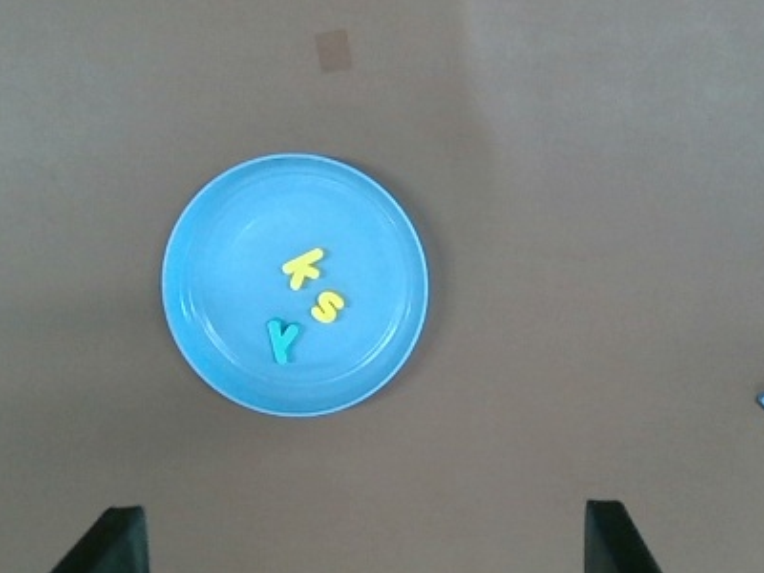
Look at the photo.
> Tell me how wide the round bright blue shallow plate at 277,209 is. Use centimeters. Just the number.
19.6
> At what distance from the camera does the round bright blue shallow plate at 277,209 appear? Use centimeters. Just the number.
56.2
